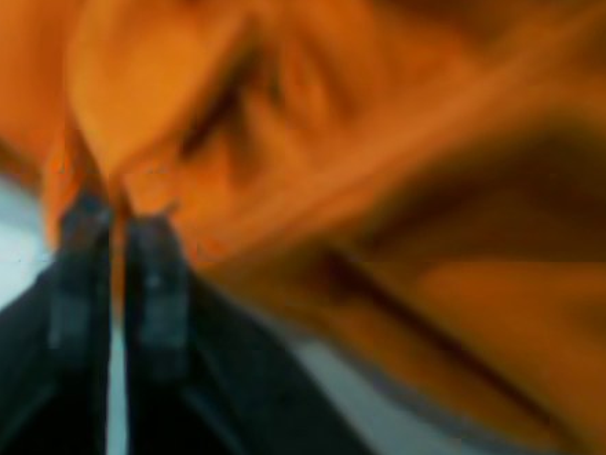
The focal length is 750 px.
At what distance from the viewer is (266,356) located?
86 mm

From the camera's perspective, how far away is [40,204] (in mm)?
169

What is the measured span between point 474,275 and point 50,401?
0.138 meters

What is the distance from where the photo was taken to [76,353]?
8.1cm

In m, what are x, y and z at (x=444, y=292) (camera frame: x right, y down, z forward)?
(0.032, 0.016, 0.192)

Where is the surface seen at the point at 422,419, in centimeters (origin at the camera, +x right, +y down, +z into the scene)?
(3.1, 5.3, 21.3)

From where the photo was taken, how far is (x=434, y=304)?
0.190 metres

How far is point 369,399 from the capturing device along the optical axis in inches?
8.07

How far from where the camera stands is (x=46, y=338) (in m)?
0.082

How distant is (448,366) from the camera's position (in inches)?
8.01

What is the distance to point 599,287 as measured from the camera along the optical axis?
0.213 m

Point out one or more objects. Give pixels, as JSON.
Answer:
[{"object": "t-shirt", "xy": [440, 97]}]

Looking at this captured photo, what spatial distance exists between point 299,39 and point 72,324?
0.107m
